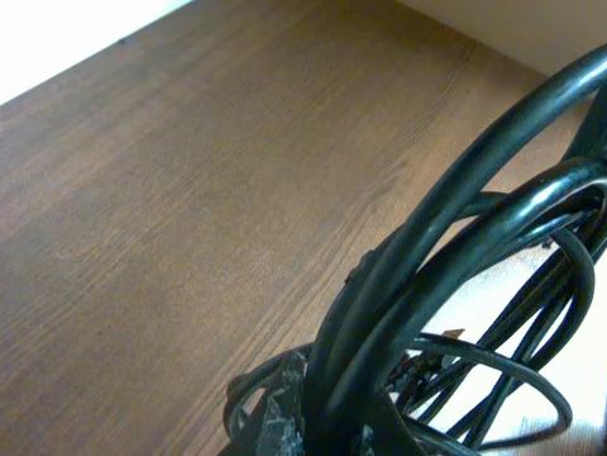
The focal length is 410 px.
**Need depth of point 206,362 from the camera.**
roughly 36.2 cm

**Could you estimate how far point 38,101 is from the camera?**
roughly 49.8 cm

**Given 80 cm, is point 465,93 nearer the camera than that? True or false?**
true

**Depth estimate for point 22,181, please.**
roughly 43.6 cm

